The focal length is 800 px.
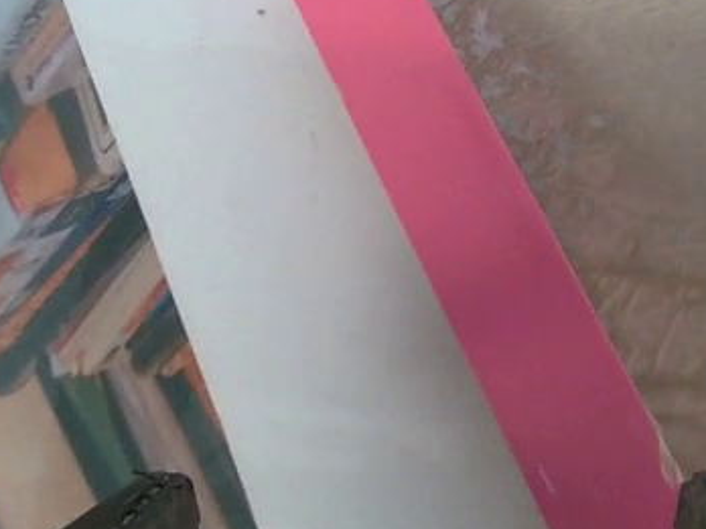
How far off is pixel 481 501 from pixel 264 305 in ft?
0.170

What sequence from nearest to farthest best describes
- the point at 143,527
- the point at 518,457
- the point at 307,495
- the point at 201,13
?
the point at 143,527 < the point at 518,457 < the point at 307,495 < the point at 201,13

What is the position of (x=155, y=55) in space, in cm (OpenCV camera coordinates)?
(-4.0, -4.2, 16.3)

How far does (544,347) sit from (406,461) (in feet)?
0.113

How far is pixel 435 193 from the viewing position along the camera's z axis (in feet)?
0.415

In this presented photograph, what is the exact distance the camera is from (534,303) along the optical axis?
0.119 metres

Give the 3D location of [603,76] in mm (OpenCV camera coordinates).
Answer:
(45, -34, 139)

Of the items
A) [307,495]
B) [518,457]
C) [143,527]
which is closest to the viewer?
[143,527]

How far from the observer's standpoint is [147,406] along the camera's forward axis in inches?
5.98

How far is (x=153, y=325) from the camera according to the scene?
15.4 cm

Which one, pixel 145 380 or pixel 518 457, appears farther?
pixel 145 380

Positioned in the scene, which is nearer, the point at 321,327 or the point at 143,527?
the point at 143,527

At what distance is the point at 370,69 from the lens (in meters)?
0.132

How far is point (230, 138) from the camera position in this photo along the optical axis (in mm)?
155

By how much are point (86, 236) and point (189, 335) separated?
0.030 metres

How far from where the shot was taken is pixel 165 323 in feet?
0.503

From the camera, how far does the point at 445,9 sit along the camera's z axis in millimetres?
150

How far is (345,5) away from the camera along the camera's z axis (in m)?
0.135

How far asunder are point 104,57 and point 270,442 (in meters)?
0.085

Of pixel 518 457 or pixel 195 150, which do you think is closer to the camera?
pixel 518 457

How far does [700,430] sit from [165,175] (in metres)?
0.108

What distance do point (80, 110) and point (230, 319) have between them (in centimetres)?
5.5

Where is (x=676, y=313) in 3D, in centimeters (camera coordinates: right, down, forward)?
(5.5, 0.8, 13.0)
